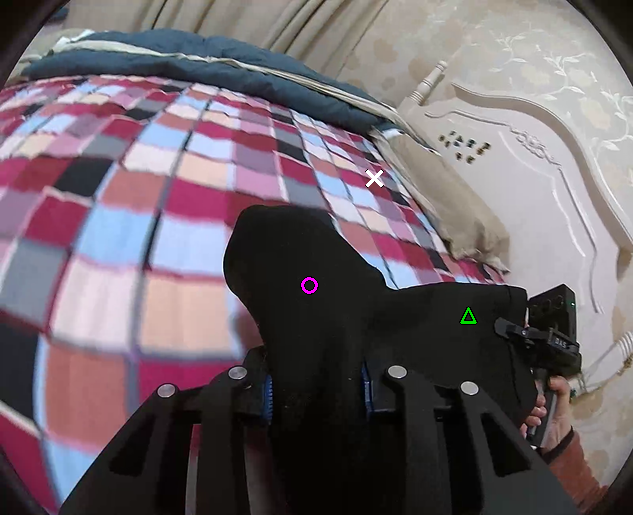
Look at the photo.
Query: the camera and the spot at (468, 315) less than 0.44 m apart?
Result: Yes
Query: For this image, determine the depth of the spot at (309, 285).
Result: About 0.117 m
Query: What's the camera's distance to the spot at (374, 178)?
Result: About 0.520 m
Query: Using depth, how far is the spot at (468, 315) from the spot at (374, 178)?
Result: About 0.411 m
